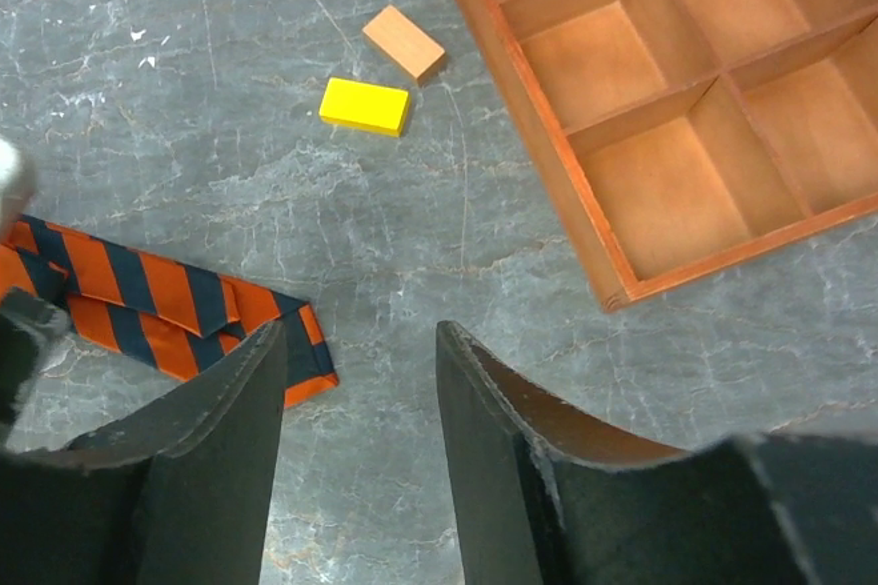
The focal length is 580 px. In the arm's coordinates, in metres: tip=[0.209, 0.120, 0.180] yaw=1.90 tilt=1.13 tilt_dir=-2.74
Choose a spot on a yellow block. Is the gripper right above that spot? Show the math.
Yellow block: at (363, 105)
Going straight down, the gripper lands at: (415, 372)
Offset right in the image ≈ -0.026 m
Offset up in the image ≈ 0.155 m
Image right, in the arm's axes = (cos(yaw), sin(yaw)) = (cos(1.90), sin(1.90)) = (-0.323, 0.946)
Image up, in the arm's axes = (-sin(yaw), cos(yaw)) = (-0.946, -0.323)
Move = offset right × image right + offset up × image up = -0.026 × (-0.323, 0.946) + 0.155 × (-0.946, -0.323) = (-0.138, -0.075) m
New position = tip + move = (0.209, 0.120) + (-0.138, -0.075) = (0.071, 0.045) m
Distance to move = √((-0.138)² + (-0.075)²) = 0.157 m
Lined up (within 0.02 m)? 0.157 ≥ 0.02, so no
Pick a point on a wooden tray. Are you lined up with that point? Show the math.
Wooden tray: at (712, 71)
Going straight down, the gripper lands at: (415, 372)
Offset right in the image ≈ 0.153 m
Offset up in the image ≈ 0.140 m
Image right, in the arm's axes = (cos(yaw), sin(yaw)) = (cos(1.90), sin(1.90)) = (-0.323, 0.946)
Image up, in the arm's axes = (-sin(yaw), cos(yaw)) = (-0.946, -0.323)
Move = offset right × image right + offset up × image up = 0.153 × (-0.323, 0.946) + 0.140 × (-0.946, -0.323) = (-0.182, 0.100) m
New position = tip + move = (0.209, 0.120) + (-0.182, 0.100) = (0.027, 0.220) m
Distance to move = √((-0.182)² + 0.100²) = 0.208 m
Lined up (within 0.02 m)? 0.208 ≥ 0.02, so no
